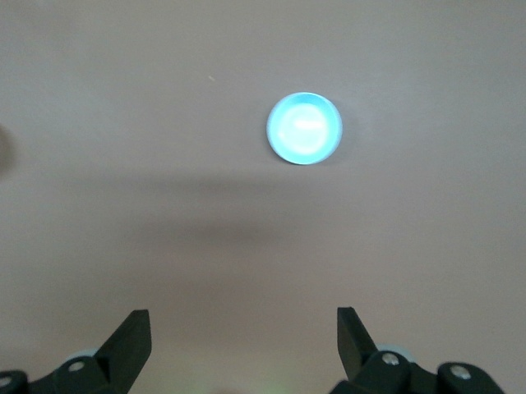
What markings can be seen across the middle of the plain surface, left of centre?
There are soft, blurry darker streaks that look like shadows or dim reflections.
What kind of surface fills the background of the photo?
It is a plain, smooth greyish-beige surface.
the blue bowl located at (304, 128), width
13.4 centimeters
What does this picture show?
A small round light-blue dish-like object sits on a plain greyish surface, with two black gripper fingers reaching in from the bottom edge.
